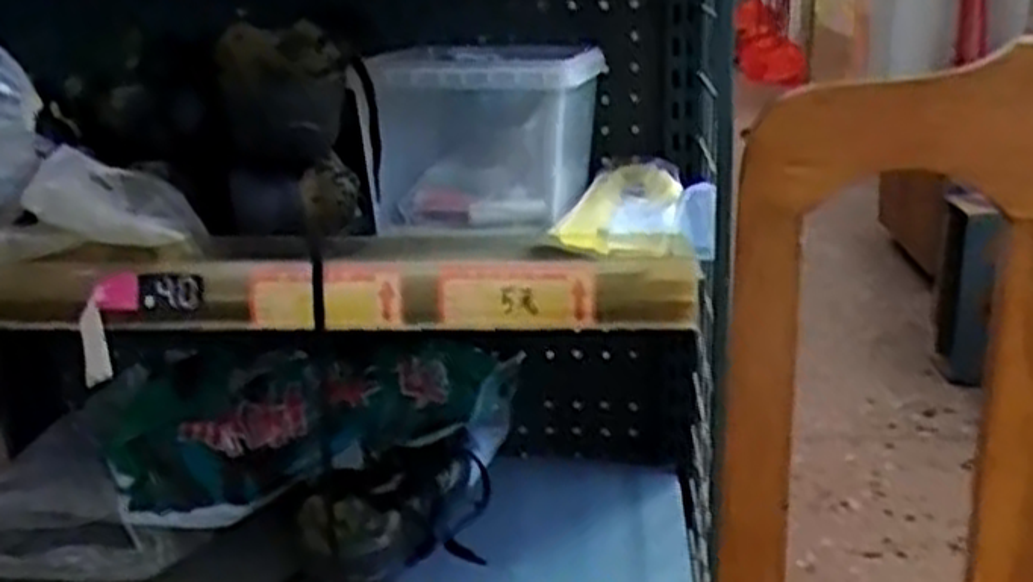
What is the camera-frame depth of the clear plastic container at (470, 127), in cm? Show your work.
Edges: (364, 64), (607, 66)
True span across the view: about 18.2 cm
Span in the image = sqrt((607 - 364)^2 + (66 - 64)^2) = 243 px
Focal length: about 1100 px
Distance = focal length * true span / span in the image = 1100 * 18.2 / 243 = 82.4 cm
